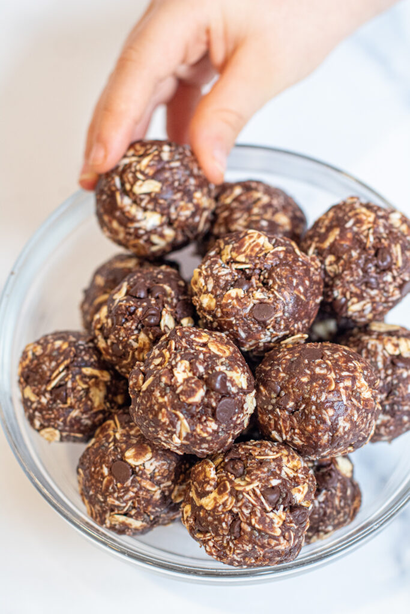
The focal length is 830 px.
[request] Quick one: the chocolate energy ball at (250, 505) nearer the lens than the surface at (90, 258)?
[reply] yes
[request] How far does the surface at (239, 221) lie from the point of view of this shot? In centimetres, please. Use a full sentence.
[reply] The surface at (239, 221) has a depth from the camera of 29.3 cm.
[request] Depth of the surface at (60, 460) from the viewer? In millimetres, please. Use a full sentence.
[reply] The surface at (60, 460) has a depth from the camera of 300 mm.
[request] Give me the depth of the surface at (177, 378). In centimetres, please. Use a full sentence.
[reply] The distance from the camera to the surface at (177, 378) is 23.5 cm.
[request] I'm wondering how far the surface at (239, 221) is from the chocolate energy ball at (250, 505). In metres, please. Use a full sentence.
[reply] The 3D distance between the chocolate energy ball at (250, 505) and the surface at (239, 221) comes to 0.104 m.
